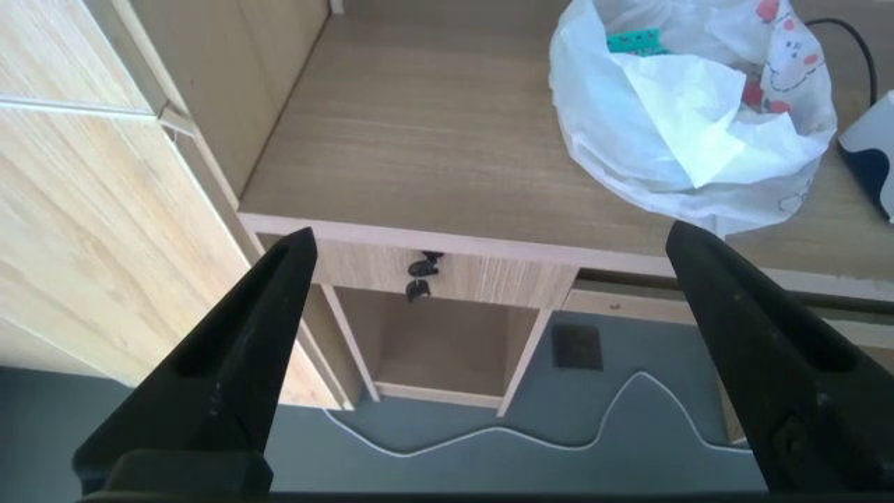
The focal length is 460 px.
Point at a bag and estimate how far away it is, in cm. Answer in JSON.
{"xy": [696, 125], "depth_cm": 35.4}
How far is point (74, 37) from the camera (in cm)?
26.3
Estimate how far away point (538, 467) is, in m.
0.960
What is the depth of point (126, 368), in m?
0.828
